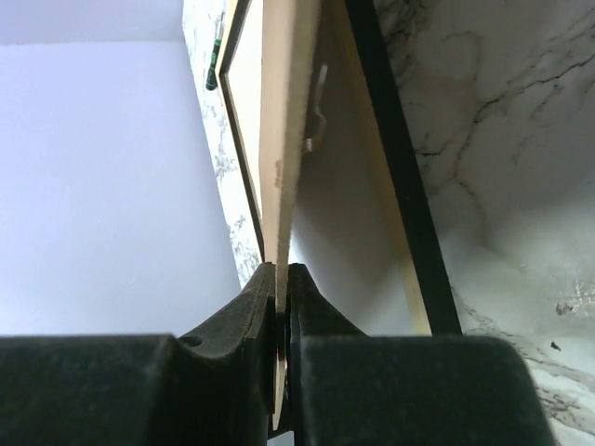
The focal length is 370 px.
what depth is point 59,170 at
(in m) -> 0.754 m.
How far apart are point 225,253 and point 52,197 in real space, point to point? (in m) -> 0.372 m.
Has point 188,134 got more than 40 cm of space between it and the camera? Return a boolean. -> True
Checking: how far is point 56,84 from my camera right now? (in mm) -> 777 mm.
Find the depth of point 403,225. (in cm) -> 20.0 cm.
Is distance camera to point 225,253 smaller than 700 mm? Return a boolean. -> False
